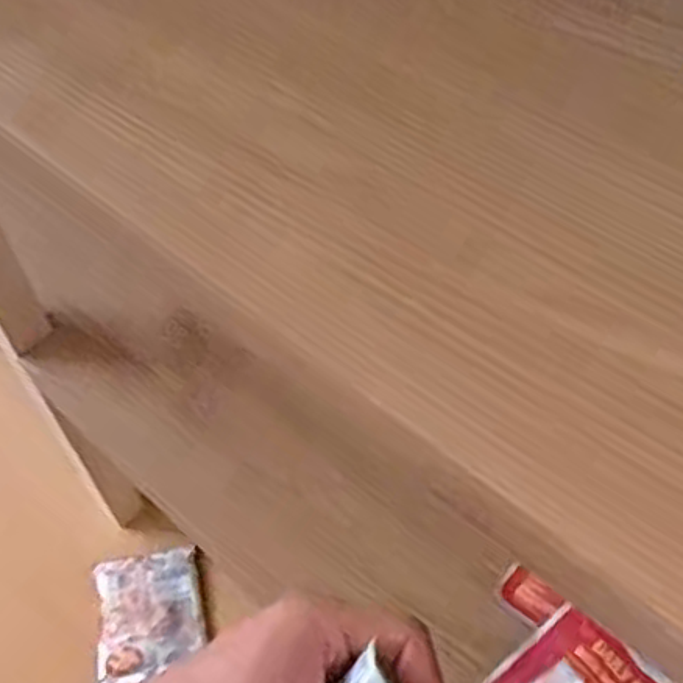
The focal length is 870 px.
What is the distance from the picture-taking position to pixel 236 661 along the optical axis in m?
0.366

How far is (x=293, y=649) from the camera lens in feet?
1.219

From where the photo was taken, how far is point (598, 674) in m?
0.511

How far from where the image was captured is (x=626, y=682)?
510mm

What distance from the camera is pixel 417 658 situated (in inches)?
15.27

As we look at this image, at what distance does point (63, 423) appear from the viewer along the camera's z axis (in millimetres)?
868

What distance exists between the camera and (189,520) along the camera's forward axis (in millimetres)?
918
